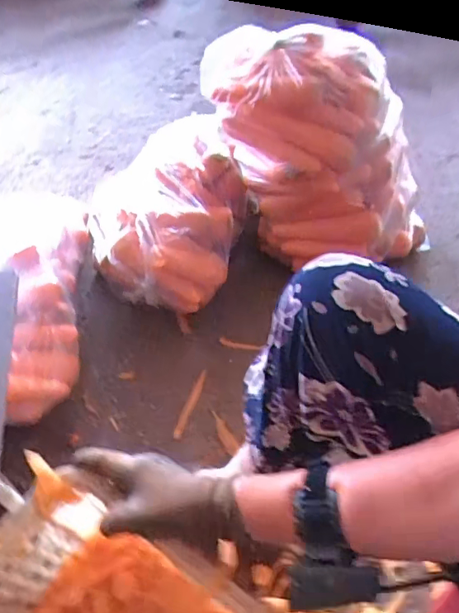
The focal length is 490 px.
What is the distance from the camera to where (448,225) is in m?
1.09

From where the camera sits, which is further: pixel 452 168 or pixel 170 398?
pixel 452 168

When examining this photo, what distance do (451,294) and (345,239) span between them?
248mm

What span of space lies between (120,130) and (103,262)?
66.6 centimetres

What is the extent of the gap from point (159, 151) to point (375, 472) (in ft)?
2.72

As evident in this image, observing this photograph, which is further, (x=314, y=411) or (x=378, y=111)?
(x=378, y=111)

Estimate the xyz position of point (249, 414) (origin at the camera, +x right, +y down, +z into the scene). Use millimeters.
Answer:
(25, 134, 611)

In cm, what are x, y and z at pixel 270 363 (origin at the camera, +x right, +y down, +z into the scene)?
(4.1, 5.7, 49.7)

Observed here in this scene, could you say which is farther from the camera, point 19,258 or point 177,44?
point 177,44

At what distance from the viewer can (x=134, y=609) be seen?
55.6 centimetres

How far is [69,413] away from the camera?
838 millimetres

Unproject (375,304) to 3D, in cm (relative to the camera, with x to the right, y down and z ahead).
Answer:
(12.2, -0.2, 41.3)

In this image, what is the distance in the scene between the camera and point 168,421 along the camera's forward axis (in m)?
0.86

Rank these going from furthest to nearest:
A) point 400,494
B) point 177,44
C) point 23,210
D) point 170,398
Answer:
point 177,44 > point 23,210 > point 170,398 > point 400,494

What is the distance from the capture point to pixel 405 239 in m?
0.98

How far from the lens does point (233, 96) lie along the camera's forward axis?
0.78 metres

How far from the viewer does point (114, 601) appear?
1.834 feet

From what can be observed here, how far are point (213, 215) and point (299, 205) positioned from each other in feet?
0.54

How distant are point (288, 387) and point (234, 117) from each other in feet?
1.69

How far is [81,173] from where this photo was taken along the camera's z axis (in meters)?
1.31

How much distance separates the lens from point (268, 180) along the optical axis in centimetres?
87.5

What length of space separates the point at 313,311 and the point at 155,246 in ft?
1.57

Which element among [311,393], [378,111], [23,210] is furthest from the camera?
[23,210]
